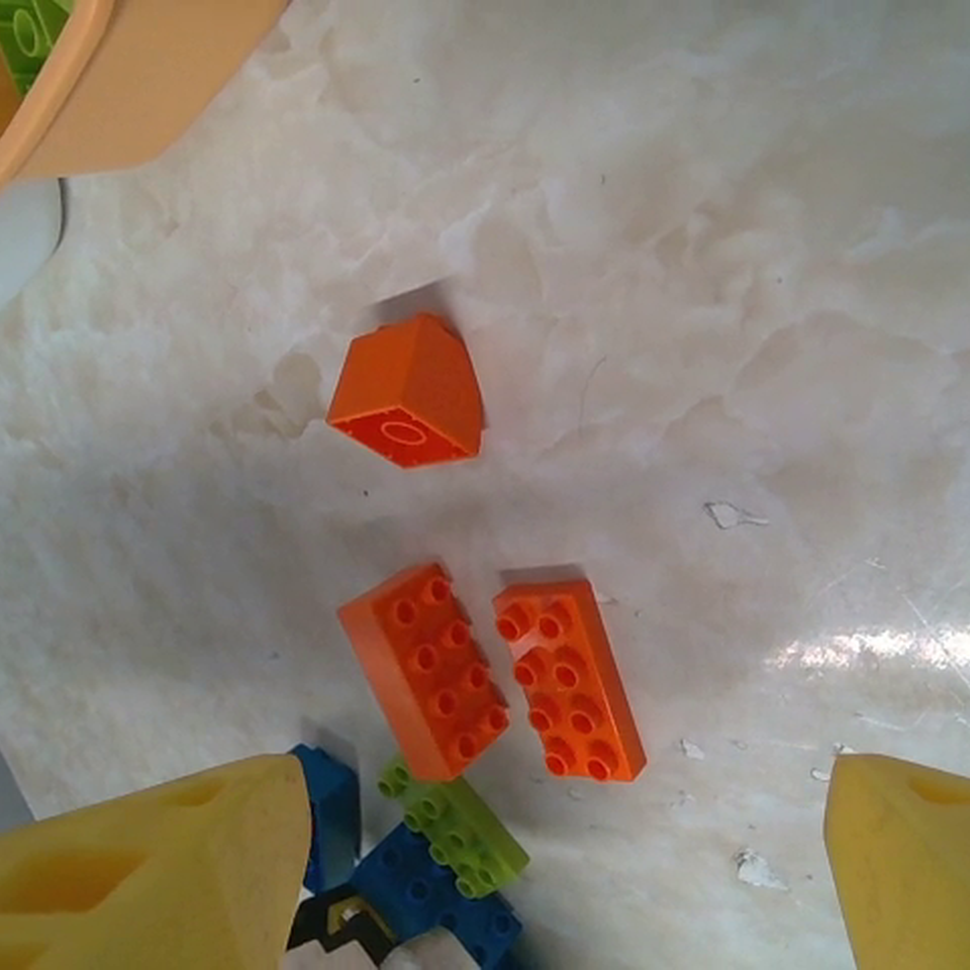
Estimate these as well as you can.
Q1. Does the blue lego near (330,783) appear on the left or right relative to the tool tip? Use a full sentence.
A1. Aligning the TCP with the blue lego near (330,783) requires a shift to the left.

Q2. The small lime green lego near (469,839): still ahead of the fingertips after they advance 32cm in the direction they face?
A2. No

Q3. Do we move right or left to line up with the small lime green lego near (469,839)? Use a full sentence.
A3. With respect to the fingers, the small lime green lego near (469,839) is located on the left.

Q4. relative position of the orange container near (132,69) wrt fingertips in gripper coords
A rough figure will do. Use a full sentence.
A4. Relative to the gripper's fingertips, the orange container near (132,69) is positioned 11cm to the left, 8cm up and 16cm forward.

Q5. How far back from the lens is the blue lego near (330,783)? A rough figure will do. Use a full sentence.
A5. The blue lego near (330,783) appears at a camera distance of 33cm.

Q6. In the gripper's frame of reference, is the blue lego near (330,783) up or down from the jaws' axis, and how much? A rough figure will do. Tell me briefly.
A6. It's 18cm down.

